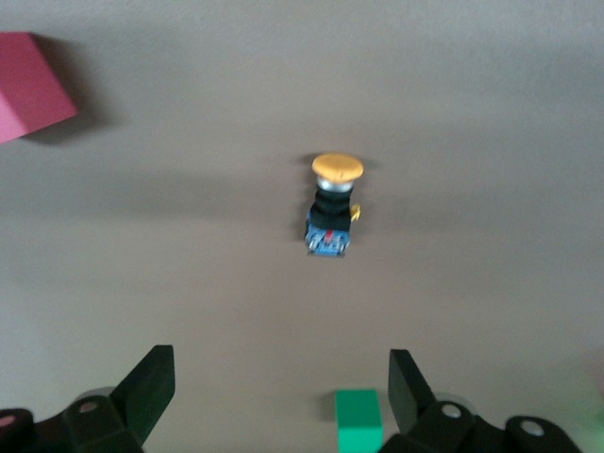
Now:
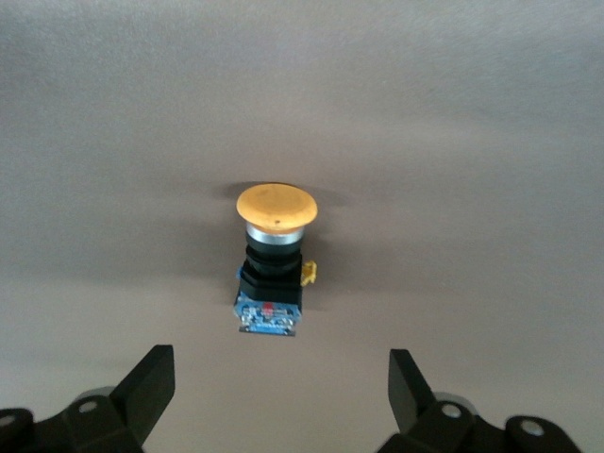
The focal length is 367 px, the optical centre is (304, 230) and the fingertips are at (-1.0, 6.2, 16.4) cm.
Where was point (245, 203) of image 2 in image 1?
[319, 163]
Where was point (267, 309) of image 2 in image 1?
[328, 235]
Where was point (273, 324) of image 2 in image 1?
[331, 248]
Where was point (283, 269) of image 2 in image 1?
[339, 209]
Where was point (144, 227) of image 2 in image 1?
[235, 185]
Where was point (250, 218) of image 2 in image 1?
[324, 173]
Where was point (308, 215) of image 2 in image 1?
[359, 172]
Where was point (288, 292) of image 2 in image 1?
[342, 224]
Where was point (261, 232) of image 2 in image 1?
[328, 183]
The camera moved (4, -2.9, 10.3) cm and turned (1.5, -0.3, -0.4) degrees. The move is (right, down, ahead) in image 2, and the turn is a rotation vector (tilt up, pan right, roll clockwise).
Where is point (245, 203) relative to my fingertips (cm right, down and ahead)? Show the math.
Match in image 1: (319, 163)
Lens distortion: small
With the camera's turn undone = (319, 163) rotated by (-1.5, 0.3, 0.4) degrees = (321, 173)
Shift in x = 321 - 245 = 76 px
Pixels from centre = 321 - 304 = 17 px
Depth = (focal length × move right - pixels from centre × move ahead) / shift = (367 × 4 - 17 × 10.3) / 76 = (1468 - 175.1) / 76 = 1292.9 / 76 = 17.0 cm
Right of the camera = (x - centre x) × depth / focal length = (245 - 304) × 17.0 / 367 = -2.7 cm
Down from the camera = (y - centre y) × depth / focal length = (203 - 230) × 17.0 / 367 = -1.3 cm
From the fingertips = (right, down, depth) - fingertips = (-2.7, -1.3, 17.0) - (-1.0, 6.2, 16.4) = (-1.7, -7.5, 0.6) cm
Between the fingers? no
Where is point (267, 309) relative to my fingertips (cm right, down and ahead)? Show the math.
Match in image 1: (328, 235)
Lens distortion: small
With the camera's turn undone = (328, 235) rotated by (-1.5, 0.3, 0.4) degrees = (330, 245)
Shift in y = 245 - 309 = -64 px
Pixels from centre = 245 - 230 = 15 px
Depth = (focal length × move down - pixels from centre × move ahead) / shift = (367 × (-2.9) - 15 × 10.3) / (-64) = (-1064.3 - 154.5) / (-64) = -1218.8 / (-64) = 19.0 cm
Right of the camera = (x - centre x) × depth / focal length = (267 - 304) × 19.0 / 367 = -1.9 cm
Down from the camera = (y - centre y) × depth / focal length = (309 - 230) × 19.0 / 367 = 4.1 cm
From the fingertips = (right, down, depth) - fingertips = (-1.9, 4.1, 19.0) - (-1.0, 6.2, 16.4) = (-0.9, -2.1, 2.6) cm
Between the fingers? no
